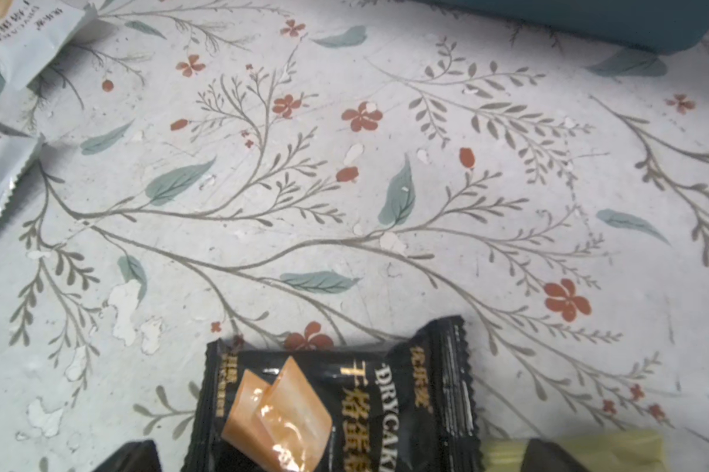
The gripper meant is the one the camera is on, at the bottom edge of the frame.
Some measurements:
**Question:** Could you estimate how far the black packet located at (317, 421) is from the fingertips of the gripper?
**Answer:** 1.5cm

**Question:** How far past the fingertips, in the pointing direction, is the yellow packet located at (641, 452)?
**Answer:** 0.8cm

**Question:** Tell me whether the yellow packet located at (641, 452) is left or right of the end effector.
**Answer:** right

